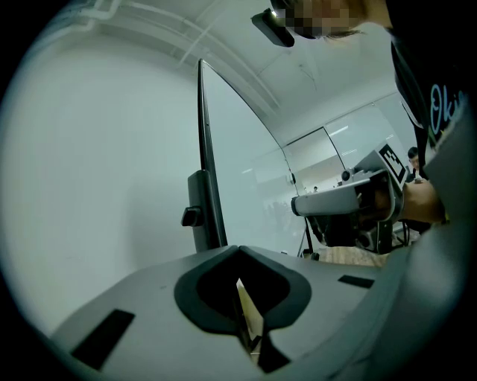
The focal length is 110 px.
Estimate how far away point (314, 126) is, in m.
1.773
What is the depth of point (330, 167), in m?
2.428
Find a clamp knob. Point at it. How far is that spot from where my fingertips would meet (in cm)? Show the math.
Where the fingertips would meet: at (246, 240), depth ~ 11.0 cm
Clamp knob: at (193, 218), depth ~ 11.6 cm
Ahead = object depth - fingertip depth = 11.6 - 11.0 = 0.6 cm
Right of the fingertips ~ -5.7 cm
Down from the fingertips ~ -2.2 cm
Total distance = sqrt(ahead**2 + right**2 + down**2) = sqrt(0.6**2 + (-5.7)**2 + (-2.2)**2) = 6.1 cm
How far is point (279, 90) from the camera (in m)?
1.757
